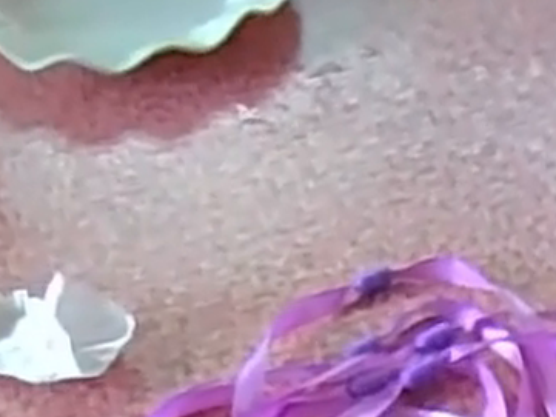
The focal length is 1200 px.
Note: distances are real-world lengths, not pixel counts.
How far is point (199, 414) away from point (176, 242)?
0.320ft

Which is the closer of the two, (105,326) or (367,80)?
(105,326)

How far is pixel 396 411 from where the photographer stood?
1.424 feet

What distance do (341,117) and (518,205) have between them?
104 mm

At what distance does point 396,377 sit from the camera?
0.44 m

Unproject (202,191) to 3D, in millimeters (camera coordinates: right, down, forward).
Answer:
(-34, -8, 544)

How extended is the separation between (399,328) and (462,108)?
0.15m

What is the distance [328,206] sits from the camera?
526 millimetres

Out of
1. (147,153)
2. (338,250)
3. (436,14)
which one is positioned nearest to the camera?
(338,250)

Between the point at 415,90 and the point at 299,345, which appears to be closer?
the point at 299,345

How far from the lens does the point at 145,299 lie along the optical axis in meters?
0.49

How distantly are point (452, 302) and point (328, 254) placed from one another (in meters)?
0.06

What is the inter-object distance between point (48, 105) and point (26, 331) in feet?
0.57

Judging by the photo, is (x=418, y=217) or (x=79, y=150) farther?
(x=79, y=150)

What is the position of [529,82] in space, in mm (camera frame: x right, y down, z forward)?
(122, -61, 583)

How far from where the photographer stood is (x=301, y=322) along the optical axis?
18.38 inches

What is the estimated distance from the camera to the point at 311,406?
433 mm

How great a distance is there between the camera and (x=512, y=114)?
0.56 m

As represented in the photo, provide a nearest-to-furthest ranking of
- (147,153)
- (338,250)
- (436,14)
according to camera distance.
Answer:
(338,250) < (147,153) < (436,14)

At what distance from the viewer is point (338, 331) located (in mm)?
468

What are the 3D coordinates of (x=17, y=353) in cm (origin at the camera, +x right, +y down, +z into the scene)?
(-10.0, 5.6, 46.3)

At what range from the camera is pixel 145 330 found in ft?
1.57

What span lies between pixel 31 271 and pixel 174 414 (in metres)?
0.11
